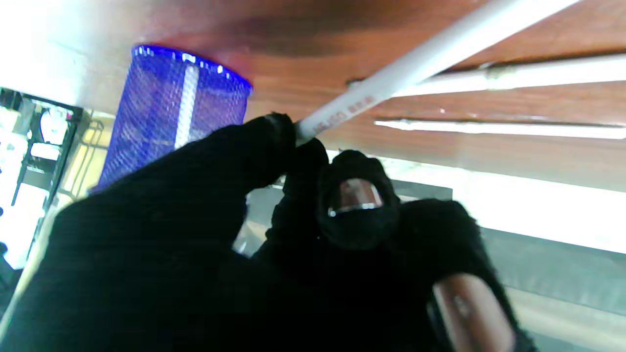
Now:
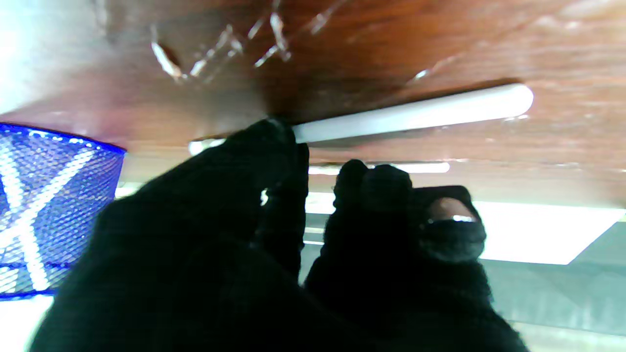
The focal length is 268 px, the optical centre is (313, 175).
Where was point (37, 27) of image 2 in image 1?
out of view
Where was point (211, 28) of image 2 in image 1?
out of view
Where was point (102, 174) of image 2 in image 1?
[236, 112]
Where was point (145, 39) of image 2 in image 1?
out of view
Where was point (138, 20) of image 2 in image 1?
out of view
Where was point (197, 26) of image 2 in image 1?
out of view
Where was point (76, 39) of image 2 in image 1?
out of view
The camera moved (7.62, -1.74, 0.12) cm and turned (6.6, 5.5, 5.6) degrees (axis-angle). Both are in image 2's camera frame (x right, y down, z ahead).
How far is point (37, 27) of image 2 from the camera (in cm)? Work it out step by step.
In image 1: out of view, so can't triangulate
Depth ≈ 6.3 cm
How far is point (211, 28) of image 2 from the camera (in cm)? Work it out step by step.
In image 1: out of view, so can't triangulate
Depth ≈ 6.0 cm
